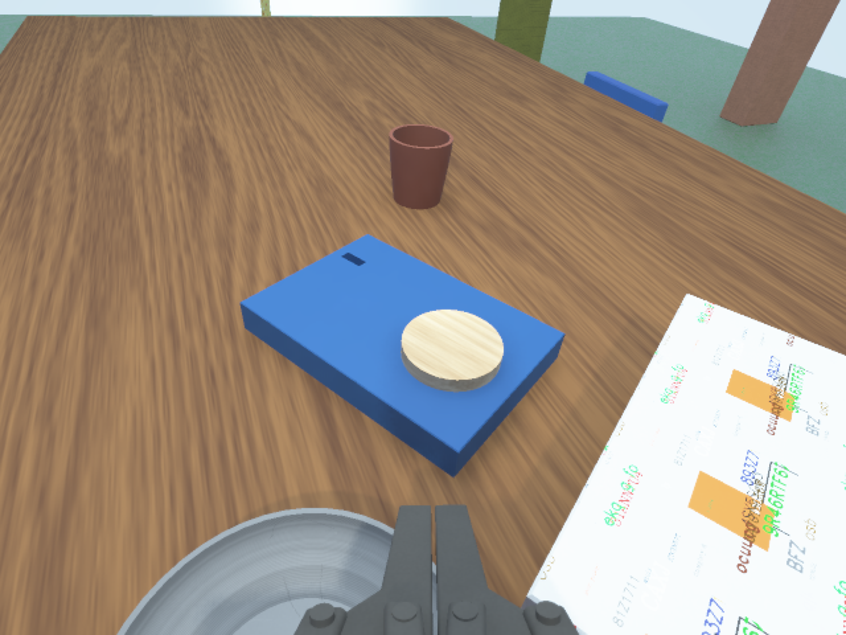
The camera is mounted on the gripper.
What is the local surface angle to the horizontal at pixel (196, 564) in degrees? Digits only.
65
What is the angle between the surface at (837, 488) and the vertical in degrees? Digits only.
90
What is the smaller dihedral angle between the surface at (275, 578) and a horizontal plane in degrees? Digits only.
36
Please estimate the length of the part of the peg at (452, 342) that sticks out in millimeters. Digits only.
8
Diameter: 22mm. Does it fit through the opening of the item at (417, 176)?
Yep
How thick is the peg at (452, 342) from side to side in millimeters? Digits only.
47
